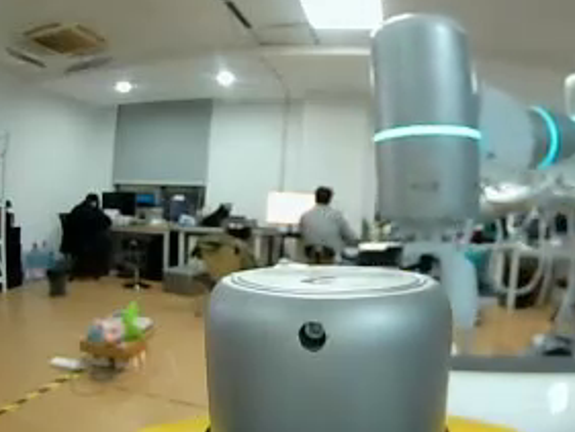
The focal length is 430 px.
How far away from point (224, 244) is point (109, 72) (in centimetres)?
254.3

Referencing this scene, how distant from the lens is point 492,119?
15.44 inches

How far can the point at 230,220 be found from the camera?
5221mm

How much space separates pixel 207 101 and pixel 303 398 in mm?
5714

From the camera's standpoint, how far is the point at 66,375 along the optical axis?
2.263 meters

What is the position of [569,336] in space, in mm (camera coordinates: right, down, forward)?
(1537, 660, 1948)

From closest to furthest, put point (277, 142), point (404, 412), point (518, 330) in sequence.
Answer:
1. point (404, 412)
2. point (518, 330)
3. point (277, 142)

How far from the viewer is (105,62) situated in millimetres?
4315

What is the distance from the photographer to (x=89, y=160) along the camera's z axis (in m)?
5.592

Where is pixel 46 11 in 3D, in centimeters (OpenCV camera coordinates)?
(-206.8, -171.4, 294.3)

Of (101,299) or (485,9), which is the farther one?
(101,299)

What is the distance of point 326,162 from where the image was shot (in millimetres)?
5012

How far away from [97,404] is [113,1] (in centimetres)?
285.7

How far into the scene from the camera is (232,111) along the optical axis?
5383mm

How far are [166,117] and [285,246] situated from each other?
7.820 feet

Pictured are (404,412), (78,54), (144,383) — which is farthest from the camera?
(78,54)

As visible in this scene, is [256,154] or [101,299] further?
[256,154]

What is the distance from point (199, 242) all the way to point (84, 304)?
1354 mm

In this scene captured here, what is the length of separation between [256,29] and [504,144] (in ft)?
12.064

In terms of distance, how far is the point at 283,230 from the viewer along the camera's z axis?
4.989 metres

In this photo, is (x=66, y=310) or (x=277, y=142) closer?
(x=66, y=310)

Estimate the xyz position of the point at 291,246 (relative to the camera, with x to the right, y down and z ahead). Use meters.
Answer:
(0.047, 0.363, 5.119)

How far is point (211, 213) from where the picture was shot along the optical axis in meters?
5.302
